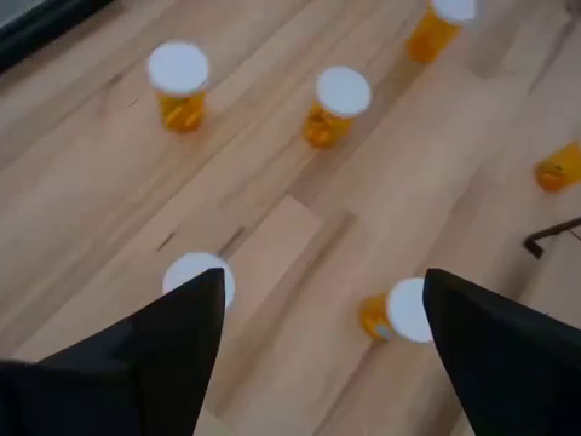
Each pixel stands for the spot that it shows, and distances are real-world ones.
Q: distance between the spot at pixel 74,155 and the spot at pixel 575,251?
44.6 cm

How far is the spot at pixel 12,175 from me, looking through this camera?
31.1 cm

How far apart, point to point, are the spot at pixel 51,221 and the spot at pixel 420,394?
33.0 cm

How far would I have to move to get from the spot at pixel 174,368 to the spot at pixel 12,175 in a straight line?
31.8 cm

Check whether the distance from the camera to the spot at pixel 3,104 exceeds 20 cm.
Yes

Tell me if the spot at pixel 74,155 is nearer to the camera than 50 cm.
Yes

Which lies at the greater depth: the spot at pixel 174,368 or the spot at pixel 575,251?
The spot at pixel 575,251

